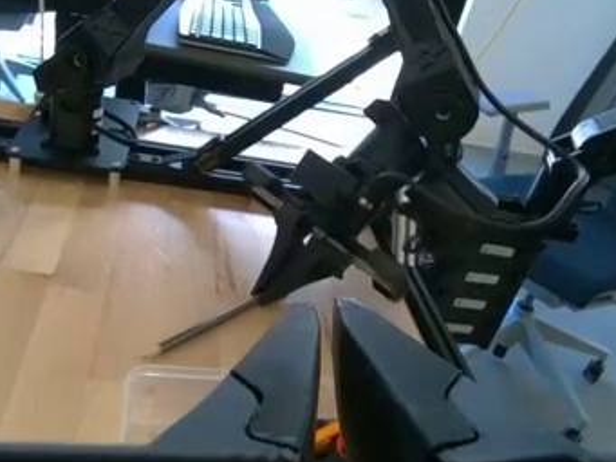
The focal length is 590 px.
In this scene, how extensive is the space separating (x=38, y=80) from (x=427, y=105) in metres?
0.394

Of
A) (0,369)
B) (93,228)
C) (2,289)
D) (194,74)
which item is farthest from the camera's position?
(194,74)

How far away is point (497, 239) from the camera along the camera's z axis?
0.771 metres

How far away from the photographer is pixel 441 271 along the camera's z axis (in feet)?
2.574

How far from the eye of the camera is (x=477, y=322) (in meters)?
0.835

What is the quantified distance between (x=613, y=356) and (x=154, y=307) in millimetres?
2152

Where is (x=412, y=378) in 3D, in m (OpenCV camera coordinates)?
(0.013, 0.018, 0.075)

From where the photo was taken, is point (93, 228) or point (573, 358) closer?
point (93, 228)

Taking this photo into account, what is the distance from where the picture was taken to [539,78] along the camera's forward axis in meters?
3.432

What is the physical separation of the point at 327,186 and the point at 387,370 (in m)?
0.404

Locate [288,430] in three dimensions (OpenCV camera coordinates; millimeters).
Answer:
(-2, 21, 61)

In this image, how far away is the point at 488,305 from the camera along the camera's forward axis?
82.3cm

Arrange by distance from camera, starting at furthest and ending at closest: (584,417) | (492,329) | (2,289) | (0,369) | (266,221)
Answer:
(584,417), (492,329), (266,221), (2,289), (0,369)

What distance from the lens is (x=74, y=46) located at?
56.3 centimetres

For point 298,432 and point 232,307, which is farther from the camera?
point 232,307

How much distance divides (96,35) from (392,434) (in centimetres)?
57.6

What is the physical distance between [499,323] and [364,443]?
803mm

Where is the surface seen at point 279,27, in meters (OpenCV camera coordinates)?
(-0.058, -0.390, 1.118)

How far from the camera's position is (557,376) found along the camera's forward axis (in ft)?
6.177

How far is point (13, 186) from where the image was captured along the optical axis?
58.4 cm

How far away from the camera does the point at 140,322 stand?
46.4 centimetres

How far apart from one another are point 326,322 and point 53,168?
345mm

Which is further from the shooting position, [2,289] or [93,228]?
[93,228]
